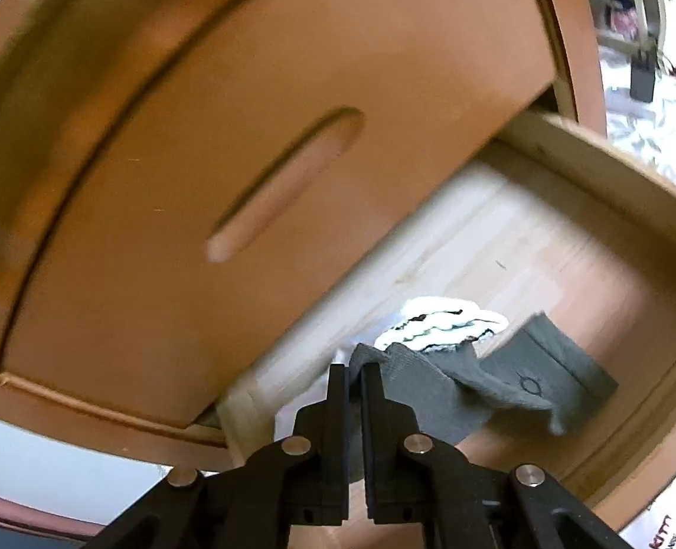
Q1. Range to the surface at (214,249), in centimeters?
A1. 16.1 cm

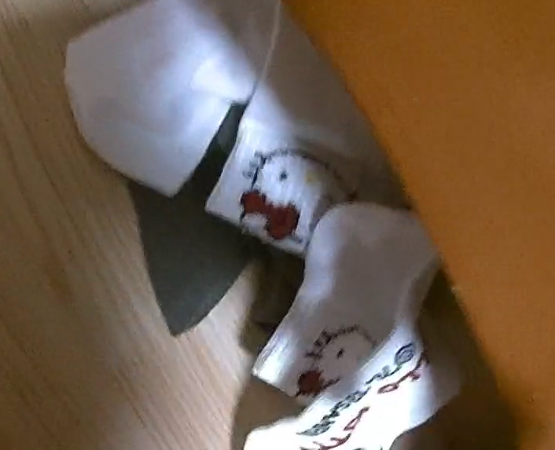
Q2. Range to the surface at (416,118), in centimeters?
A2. 8.8 cm

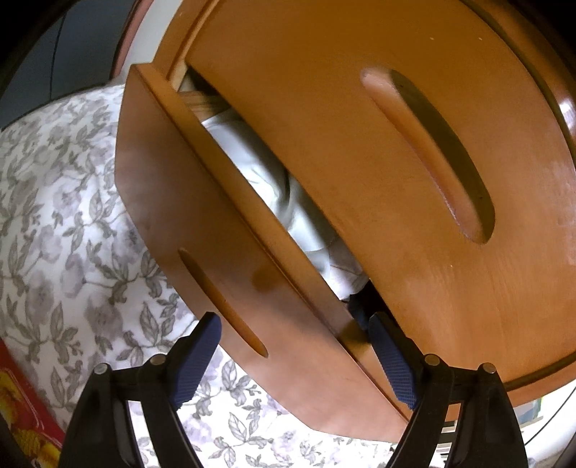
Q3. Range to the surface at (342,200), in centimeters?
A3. 11.5 cm

